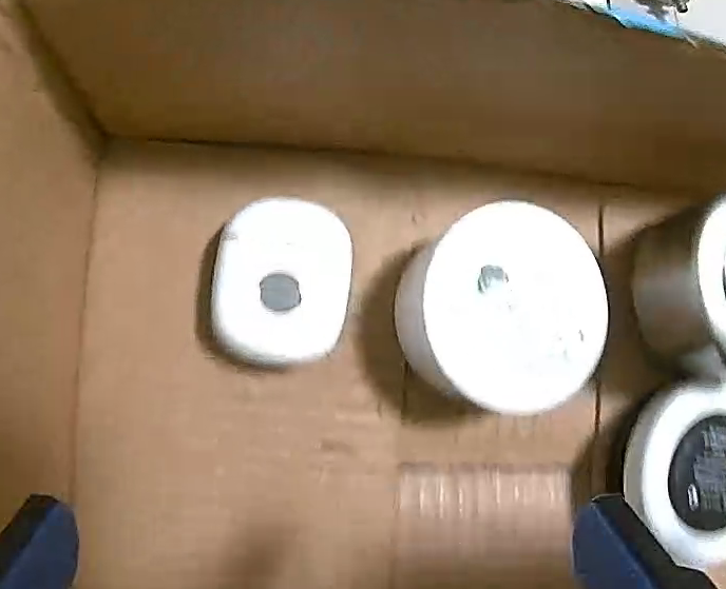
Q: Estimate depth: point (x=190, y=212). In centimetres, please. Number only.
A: 23.0
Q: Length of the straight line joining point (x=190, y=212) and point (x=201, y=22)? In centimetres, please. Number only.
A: 8.8
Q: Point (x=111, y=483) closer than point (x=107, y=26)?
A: no
